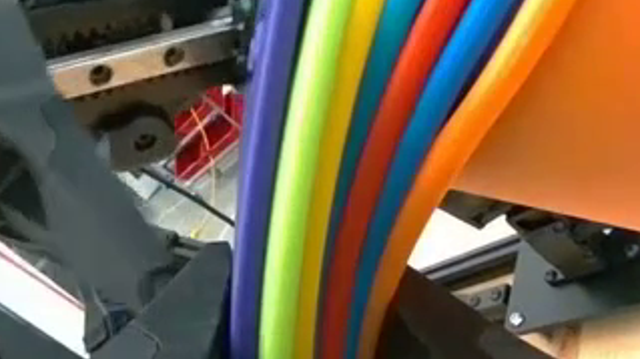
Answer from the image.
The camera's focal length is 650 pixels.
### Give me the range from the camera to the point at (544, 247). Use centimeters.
42.3 cm

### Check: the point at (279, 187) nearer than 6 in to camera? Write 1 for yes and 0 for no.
1

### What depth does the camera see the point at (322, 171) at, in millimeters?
73 mm

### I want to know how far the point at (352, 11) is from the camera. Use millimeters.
69 mm

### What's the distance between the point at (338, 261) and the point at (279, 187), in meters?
0.013 m

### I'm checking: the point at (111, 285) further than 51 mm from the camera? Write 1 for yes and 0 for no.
1

